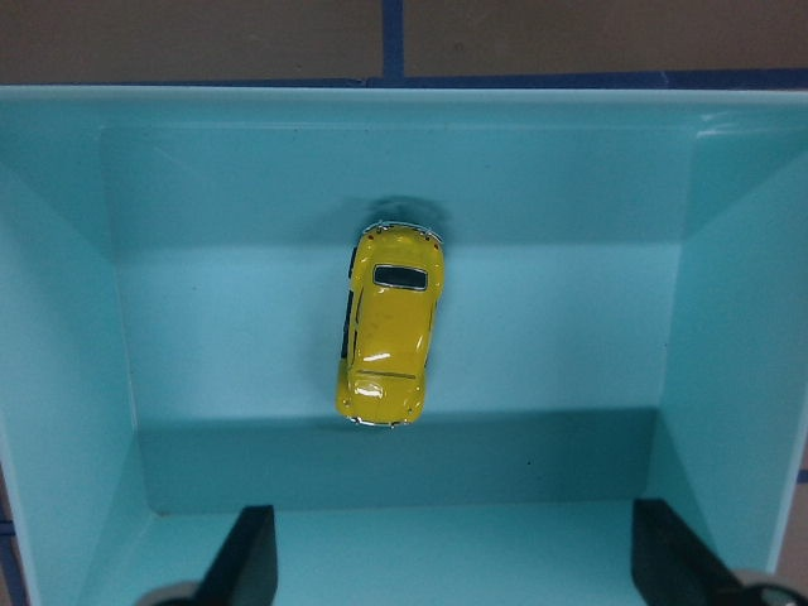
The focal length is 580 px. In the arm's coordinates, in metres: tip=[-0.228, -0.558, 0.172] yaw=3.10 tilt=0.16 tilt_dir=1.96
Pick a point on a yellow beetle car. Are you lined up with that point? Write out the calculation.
Yellow beetle car: at (397, 261)
Where the gripper would land: (412, 354)
Gap right in the picture ≈ -0.007 m
Gap up in the picture ≈ 0.048 m
Picture right, in the arm's axes = (cos(yaw), sin(yaw)) = (cos(3.10), sin(3.10)) = (-0.999, 0.042)
Picture up, in the arm's axes = (-sin(yaw), cos(yaw)) = (-0.042, -0.999)
Move = gap right × picture right + gap up × picture up = -0.007 × (-0.999, 0.042) + 0.048 × (-0.042, -0.999) = (0.005, -0.048) m
Goal = tip + move = (-0.228, -0.558) + (0.005, -0.048) = (-0.223, -0.606) m
Length of the move = √(0.005² + (-0.048)²) = 0.048 m
Lined up (within 0.02 m)? 0.048 ≥ 0.02, so no
